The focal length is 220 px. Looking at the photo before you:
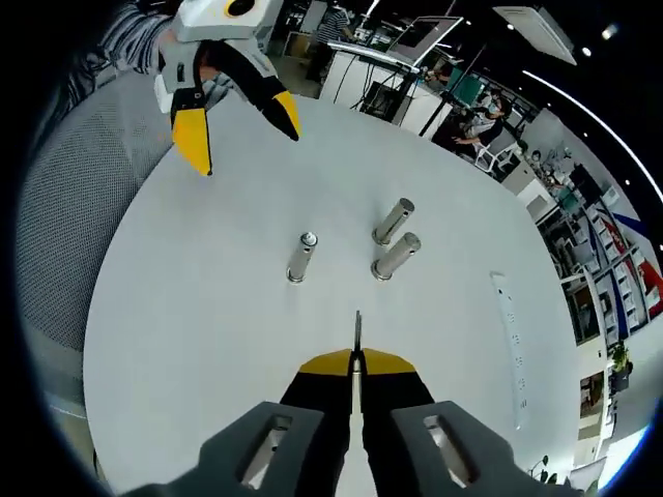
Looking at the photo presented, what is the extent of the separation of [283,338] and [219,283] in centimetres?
7.8

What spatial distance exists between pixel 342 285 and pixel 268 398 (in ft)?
0.433

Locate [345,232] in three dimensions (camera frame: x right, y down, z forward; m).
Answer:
(0.001, -0.025, 0.261)

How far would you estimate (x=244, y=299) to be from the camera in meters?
0.180

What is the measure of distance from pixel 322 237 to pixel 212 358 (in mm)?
170

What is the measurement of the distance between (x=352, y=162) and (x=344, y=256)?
0.619 ft

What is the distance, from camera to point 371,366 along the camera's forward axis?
0.090 meters

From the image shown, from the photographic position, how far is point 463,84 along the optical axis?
113.3 centimetres

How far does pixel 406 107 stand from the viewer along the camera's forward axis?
1.633 meters

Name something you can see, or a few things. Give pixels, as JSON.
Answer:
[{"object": "cotter pin", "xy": [357, 333]}]

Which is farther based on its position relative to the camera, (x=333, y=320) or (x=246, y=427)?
(x=333, y=320)

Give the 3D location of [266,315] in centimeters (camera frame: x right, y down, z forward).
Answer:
(-6.9, 5.5, 18.1)

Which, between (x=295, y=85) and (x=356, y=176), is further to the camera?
(x=295, y=85)

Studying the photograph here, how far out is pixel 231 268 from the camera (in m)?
0.189

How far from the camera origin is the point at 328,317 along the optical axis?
0.660 feet

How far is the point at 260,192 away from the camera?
247 millimetres

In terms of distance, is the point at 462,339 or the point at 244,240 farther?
the point at 462,339

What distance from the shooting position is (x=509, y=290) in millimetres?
340
